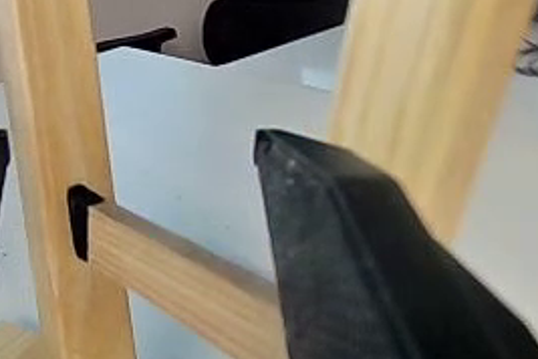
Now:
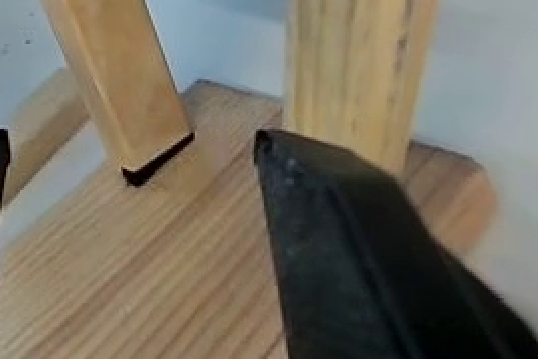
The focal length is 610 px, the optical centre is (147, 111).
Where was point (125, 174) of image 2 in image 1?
out of view
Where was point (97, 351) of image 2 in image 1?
out of view
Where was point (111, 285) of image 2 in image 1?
out of view
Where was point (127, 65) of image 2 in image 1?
out of view
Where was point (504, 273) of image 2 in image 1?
out of view
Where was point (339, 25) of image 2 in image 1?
out of view
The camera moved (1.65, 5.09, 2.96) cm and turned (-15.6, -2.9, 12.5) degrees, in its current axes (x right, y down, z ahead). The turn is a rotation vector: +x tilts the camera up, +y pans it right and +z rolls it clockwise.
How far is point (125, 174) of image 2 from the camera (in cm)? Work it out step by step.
Same point in image 1: out of view, so can't triangulate
Depth ≈ 25.4 cm
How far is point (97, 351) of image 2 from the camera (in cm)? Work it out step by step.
Same point in image 1: out of view, so can't triangulate
Depth ≈ 19.5 cm
